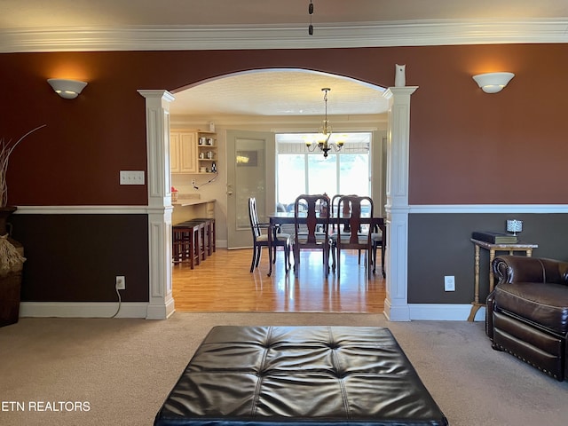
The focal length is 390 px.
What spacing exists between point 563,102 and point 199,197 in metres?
5.69

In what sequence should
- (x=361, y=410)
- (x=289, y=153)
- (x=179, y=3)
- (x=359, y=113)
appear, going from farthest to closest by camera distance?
(x=289, y=153) > (x=359, y=113) > (x=179, y=3) > (x=361, y=410)

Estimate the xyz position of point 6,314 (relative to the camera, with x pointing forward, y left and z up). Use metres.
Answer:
(3.22, 2.28, -0.84)

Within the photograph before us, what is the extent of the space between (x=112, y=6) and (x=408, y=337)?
10.8 ft

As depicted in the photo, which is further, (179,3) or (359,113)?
(359,113)

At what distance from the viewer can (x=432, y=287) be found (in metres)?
3.36

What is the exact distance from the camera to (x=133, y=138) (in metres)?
3.38

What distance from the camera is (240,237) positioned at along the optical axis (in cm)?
706

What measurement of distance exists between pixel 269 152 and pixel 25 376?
5.45 m

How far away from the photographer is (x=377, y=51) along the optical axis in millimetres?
3287

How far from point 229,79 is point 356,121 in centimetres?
320

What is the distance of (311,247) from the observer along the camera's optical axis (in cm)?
491

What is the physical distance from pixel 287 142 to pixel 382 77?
7.09 metres

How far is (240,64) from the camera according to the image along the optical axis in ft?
11.0

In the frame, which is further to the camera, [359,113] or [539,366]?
[359,113]

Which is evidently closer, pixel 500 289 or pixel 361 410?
pixel 361 410

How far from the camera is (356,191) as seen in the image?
33.9 feet

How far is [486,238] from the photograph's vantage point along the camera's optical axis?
3.12 meters

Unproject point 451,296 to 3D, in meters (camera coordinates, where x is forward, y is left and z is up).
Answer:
(3.36, -1.44, -0.72)

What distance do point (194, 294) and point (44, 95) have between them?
2.34 meters

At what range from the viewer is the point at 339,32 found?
323 cm

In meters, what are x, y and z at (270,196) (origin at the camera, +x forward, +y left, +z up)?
(7.30, 0.26, 0.31)

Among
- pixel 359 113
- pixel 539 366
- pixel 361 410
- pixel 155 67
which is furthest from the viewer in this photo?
pixel 359 113
